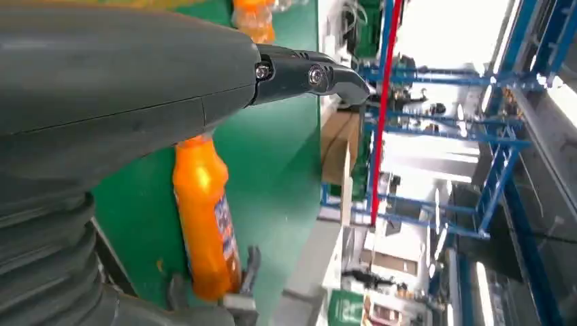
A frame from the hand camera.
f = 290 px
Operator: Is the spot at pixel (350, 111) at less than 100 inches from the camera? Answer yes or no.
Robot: yes
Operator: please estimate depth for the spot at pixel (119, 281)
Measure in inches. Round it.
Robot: approximately 14 inches
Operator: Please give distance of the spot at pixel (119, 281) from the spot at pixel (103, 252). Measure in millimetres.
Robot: approximately 53 millimetres
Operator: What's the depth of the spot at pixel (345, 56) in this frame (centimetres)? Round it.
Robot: approximately 112 centimetres
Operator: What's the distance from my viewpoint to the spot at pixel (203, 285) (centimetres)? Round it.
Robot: approximately 44 centimetres
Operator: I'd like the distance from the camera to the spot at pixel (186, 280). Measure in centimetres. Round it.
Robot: approximately 46 centimetres
